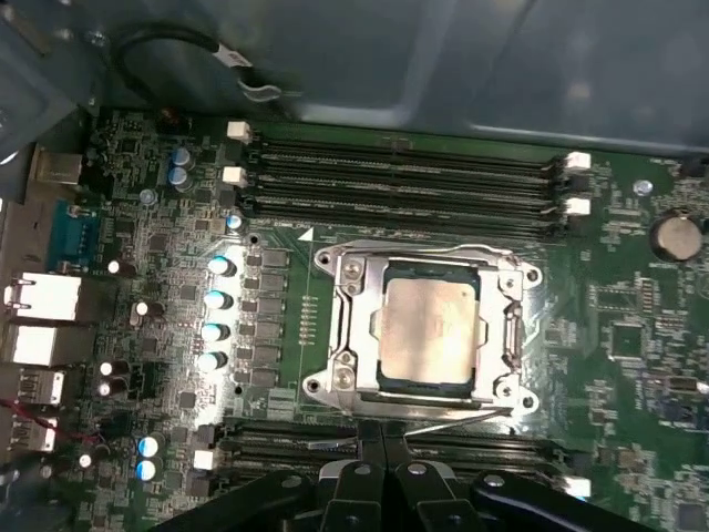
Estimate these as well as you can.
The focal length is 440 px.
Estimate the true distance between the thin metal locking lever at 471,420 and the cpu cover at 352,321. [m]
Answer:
0.07 metres.
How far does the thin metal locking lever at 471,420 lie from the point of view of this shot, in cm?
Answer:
19 centimetres.
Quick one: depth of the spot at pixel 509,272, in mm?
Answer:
193 millimetres.
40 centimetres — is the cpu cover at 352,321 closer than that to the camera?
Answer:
Yes.
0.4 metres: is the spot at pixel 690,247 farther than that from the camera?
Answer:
No.
